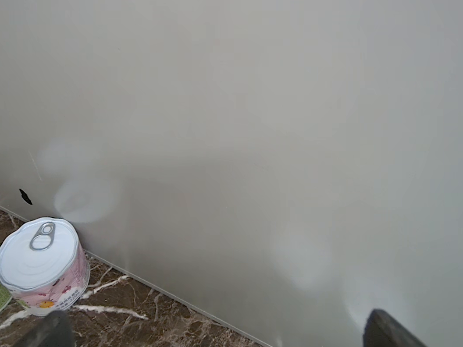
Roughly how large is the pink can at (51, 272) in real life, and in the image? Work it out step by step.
Physical span ≈ 9.2 cm
Edges: (18, 230), (74, 302)
Span in the image = √((74 - 18)² + (302 - 230)²) = 91 px
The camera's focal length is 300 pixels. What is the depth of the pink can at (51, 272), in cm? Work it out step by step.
Depth = focal length × physical span / span in the image = 300 × 9.2 / 91 = 30.3 cm
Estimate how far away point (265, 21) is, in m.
0.119
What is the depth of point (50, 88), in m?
0.199
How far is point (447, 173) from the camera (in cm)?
12.6
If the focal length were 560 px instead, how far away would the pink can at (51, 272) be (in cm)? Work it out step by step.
Depth = focal length × physical span / span in the image = 560 × 9.2 / 91 = 56.6 cm
